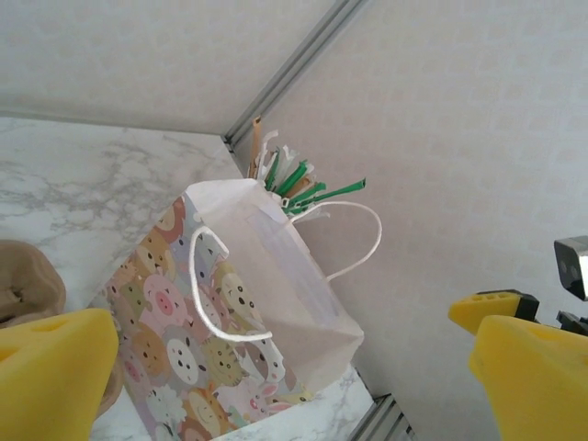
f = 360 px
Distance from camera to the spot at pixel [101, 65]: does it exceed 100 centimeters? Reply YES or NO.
NO
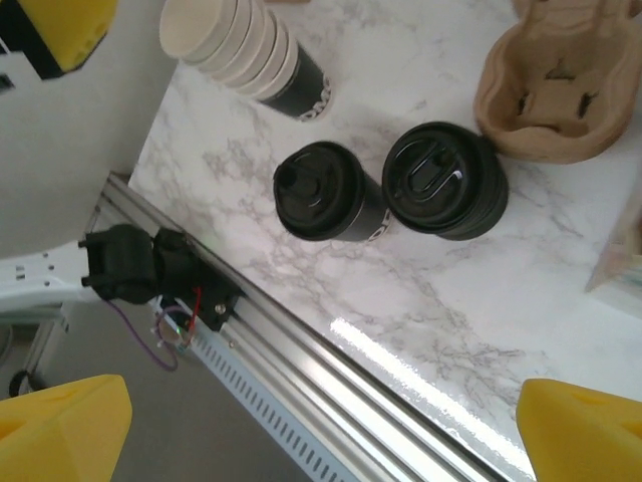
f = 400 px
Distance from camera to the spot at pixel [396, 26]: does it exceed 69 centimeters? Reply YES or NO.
NO
